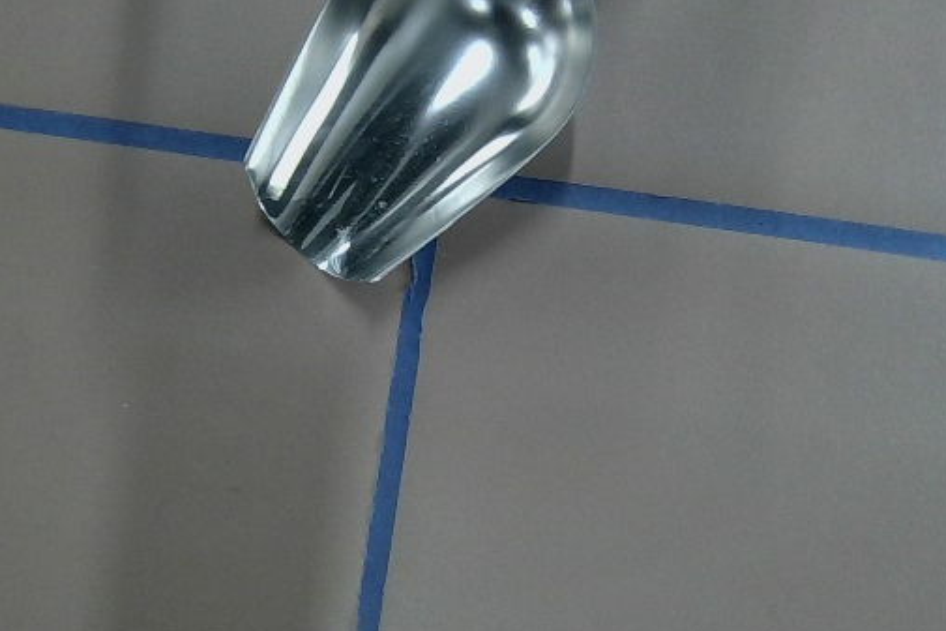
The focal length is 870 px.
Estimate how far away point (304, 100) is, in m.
0.333
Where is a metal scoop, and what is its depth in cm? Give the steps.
Position in the image: (418, 100)
Edges: (326, 4), (560, 130)
Size in pixels = √((560 - 326)² + (130 - 4)²) = 266 px
Physical size ≈ 9.8 cm
Depth = focal length · physical size / size in pixels = 870 · 9.8 / 266 = 32.1 cm
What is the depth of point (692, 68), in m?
0.344
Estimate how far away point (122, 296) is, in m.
0.358
